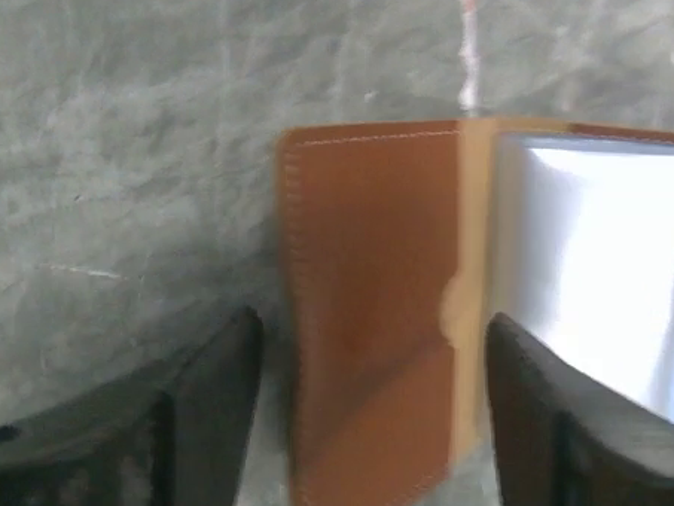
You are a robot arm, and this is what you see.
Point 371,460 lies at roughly 19.4 cm from the camera.
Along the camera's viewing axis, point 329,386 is 18.0 cm out.
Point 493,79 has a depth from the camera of 17.9 cm.
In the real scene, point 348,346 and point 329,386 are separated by 1.2 cm, point to point.
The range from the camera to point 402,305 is 18.2 cm.
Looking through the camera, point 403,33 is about 16.5 cm away.
